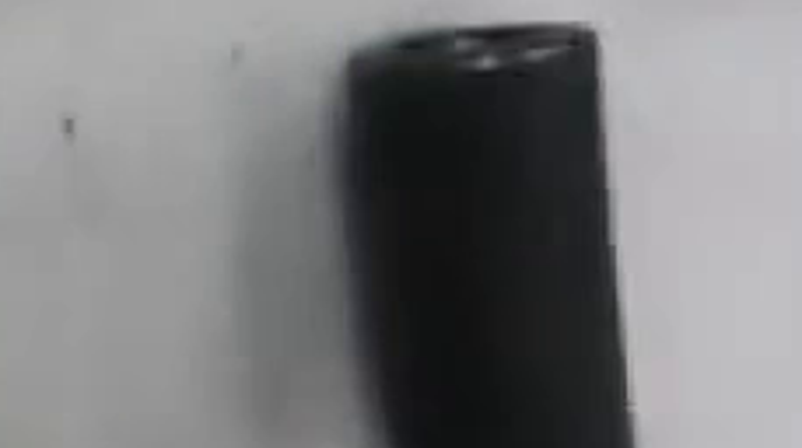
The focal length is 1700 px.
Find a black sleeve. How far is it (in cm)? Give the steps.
Pixel: (495, 274)
Edges: (351, 293), (612, 271)
Apparent size = sqrt((612 - 351)^2 + (293 - 271)^2) = 262 px
Physical size: about 2.0 cm
Depth = focal length * physical size / apparent size = 1700 * 2.0 / 262 = 13.0 cm
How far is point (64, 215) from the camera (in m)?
0.125
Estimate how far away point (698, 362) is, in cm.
14.5
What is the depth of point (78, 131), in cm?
12.4
